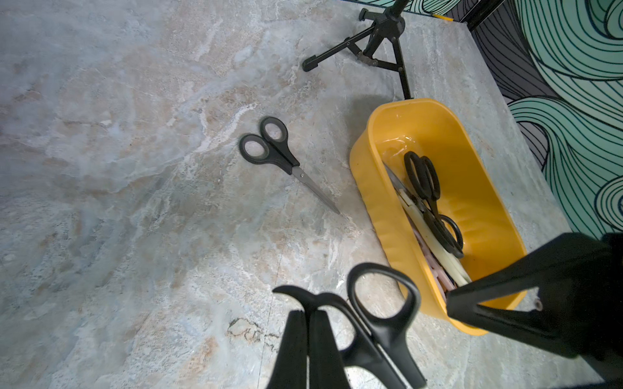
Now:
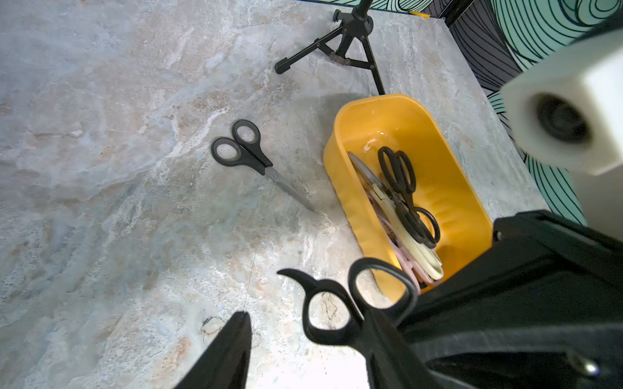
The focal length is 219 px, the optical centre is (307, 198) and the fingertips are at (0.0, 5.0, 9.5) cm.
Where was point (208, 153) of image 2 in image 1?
[236, 150]
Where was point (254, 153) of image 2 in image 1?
[281, 152]
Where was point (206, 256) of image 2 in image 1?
[234, 255]
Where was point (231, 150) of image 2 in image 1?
[258, 148]
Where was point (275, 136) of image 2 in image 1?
[302, 135]
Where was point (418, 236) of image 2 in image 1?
[449, 245]
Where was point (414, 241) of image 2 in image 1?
[444, 250]
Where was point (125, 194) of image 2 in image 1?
[154, 188]
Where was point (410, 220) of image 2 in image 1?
[439, 228]
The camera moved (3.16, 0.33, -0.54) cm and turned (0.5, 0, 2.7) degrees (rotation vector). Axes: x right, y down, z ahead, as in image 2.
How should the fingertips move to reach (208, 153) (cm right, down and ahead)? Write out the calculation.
Match in image 1: (236, 150)
Lens distortion: small
Corrected for the turn = (236, 150) rotated by (-0.5, 0, -2.7) degrees = (234, 155)
Disparity in x = 234 − 208 = 26 px
Pixels from centre = 234 − 307 = -73 px
Depth = (focal length × move right − pixels from centre × move ahead) ÷ disparity = (219 × 3.16 − (-73) × (-0.54)) ÷ 26 = (692.04 − 39.42) ÷ 26 = 652.62 ÷ 26 = 25.1 cm
Right of the camera ≈ -11.4 cm
Down from the camera ≈ -4.8 cm
Offset = (right, down, depth) − fingertips = (-11.4, -4.8, 25.1) − (0.0, 5.0, 9.5) = (-11.4, -9.8, 15.6) cm
Would closing now pinch that exact spot? no
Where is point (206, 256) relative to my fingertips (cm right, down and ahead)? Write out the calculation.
Match in image 1: (234, 255)
Lens distortion: small
Corrected for the turn = (234, 255) rotated by (-0.5, 0, -2.7) degrees = (237, 260)
Disparity in x = 237 − 206 = 31 px
Pixels from centre = 237 − 307 = -70 px
Depth = (focal length × move right − pixels from centre × move ahead) ÷ disparity = (219 × 3.16 − (-70) × (-0.54)) ÷ 31 = (692.04 − 37.8) ÷ 31 = 654.24 ÷ 31 = 21.1 cm
Right of the camera ≈ -9.7 cm
Down from the camera ≈ 5.3 cm
Offset = (right, down, depth) − fingertips = (-9.7, 5.3, 21.1) − (0.0, 5.0, 9.5) = (-9.7, 0.3, 11.6) cm
Would closing now pinch that exact spot? no
